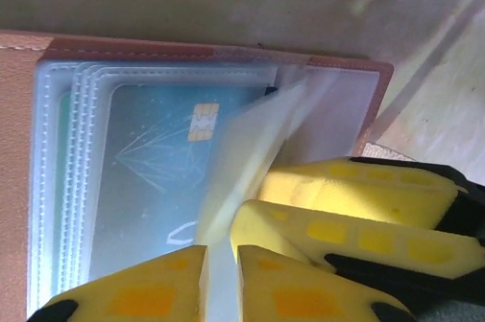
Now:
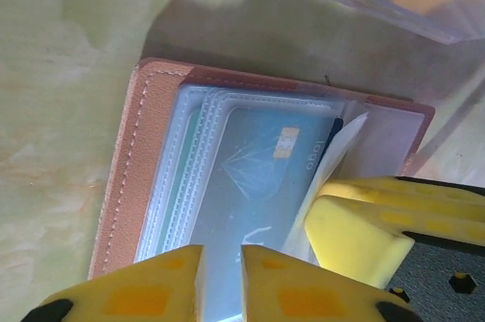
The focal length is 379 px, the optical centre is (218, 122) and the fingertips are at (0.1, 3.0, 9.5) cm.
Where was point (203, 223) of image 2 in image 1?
[106, 228]
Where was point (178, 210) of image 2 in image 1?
[68, 216]
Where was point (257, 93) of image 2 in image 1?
[150, 64]
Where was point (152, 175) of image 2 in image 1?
[25, 179]
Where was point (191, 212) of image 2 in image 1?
[85, 217]
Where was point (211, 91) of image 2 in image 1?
[82, 67]
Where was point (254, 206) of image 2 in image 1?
[175, 199]
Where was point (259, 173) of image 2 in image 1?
[173, 162]
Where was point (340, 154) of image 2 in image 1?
[281, 129]
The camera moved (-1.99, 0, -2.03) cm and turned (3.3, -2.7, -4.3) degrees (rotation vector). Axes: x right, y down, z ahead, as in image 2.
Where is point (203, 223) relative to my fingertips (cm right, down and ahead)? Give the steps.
Same point in image 1: (106, 228)
Lens distortion: small
With the camera's turn undone = (106, 228) rotated by (-3.3, 2.7, 4.3) degrees = (115, 242)
Shift in x = 115 - 203 = -88 px
Pixels from centre = 115 - 218 = -103 px
Depth = (focal length * move right - pixels from centre * move ahead) / shift = (379 * (-1.99) - (-103) * (-2.03)) / (-88) = (-754.21 - 209.09) / (-88) = -963.3 / (-88) = 10.9 cm
Right of the camera = (x - centre x) * depth / focal length = (203 - 218) * 10.9 / 379 = -0.4 cm
Down from the camera = (y - centre y) * depth / focal length = (223 - 122) * 10.9 / 379 = 2.9 cm
Offset = (right, down, depth) - fingertips = (-0.4, 2.9, 10.9) - (0.1, 3.0, 9.5) = (-0.5, -0.1, 1.4) cm
If I closed now, would that point be between the fingertips? maybe
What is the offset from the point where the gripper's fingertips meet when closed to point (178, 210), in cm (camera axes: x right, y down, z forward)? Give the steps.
Same point in image 1: (68, 216)
Lens distortion: small
With the camera's turn undone = (68, 216) rotated by (-3.3, 2.7, 4.3) degrees = (79, 227)
Shift in x = 79 - 178 = -99 px
Pixels from centre = 79 - 218 = -139 px
Depth = (focal length * move right - pixels from centre * move ahead) / shift = (379 * (-1.99) - (-139) * (-2.03)) / (-99) = (-754.21 - 282.17) / (-99) = -1036.38 / (-99) = 10.5 cm
Right of the camera = (x - centre x) * depth / focal length = (178 - 218) * 10.5 / 379 = -1.1 cm
Down from the camera = (y - centre y) * depth / focal length = (210 - 122) * 10.5 / 379 = 2.4 cm
Offset = (right, down, depth) - fingertips = (-1.1, 2.4, 10.5) - (0.1, 3.0, 9.5) = (-1.2, -0.6, 1.0) cm
If I closed now, would that point be between the fingertips? maybe
